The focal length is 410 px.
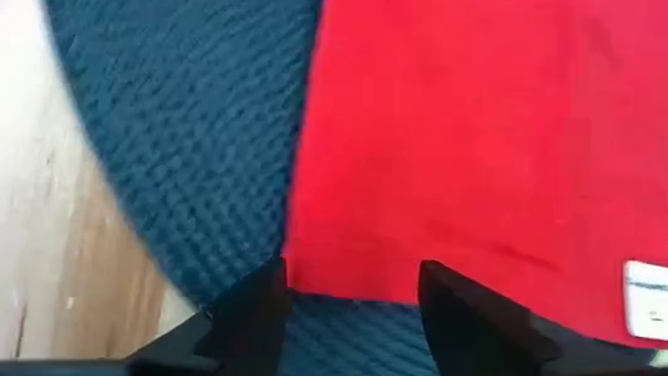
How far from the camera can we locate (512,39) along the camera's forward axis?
0.554 feet

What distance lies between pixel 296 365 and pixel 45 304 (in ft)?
0.22

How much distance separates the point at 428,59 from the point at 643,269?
157mm

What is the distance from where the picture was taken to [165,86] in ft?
0.34

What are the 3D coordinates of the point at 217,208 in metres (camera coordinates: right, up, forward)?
(-0.031, -0.005, 0.108)

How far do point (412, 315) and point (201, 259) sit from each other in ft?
0.24

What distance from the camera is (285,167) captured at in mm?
120

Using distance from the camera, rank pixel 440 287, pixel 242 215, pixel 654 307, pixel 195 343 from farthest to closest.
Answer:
pixel 654 307 > pixel 242 215 > pixel 440 287 > pixel 195 343

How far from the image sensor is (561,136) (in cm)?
18.1

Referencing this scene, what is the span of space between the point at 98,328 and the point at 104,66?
0.06 metres

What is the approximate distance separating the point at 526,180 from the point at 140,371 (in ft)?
0.54

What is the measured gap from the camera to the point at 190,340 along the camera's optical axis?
61mm

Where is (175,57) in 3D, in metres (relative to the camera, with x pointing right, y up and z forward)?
(-0.042, 0.034, 0.106)

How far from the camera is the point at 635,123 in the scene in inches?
8.37

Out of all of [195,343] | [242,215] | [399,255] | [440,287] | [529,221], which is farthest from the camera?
[529,221]

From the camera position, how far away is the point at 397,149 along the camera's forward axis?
137mm

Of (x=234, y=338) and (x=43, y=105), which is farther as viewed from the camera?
(x=43, y=105)

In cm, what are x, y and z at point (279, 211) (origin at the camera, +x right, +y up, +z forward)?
(-1.6, -0.7, 11.8)

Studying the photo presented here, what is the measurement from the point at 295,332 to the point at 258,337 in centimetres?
4.7

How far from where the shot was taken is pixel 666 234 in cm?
21.8

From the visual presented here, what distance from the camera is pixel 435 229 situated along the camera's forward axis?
143mm

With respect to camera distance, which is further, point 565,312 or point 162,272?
point 565,312
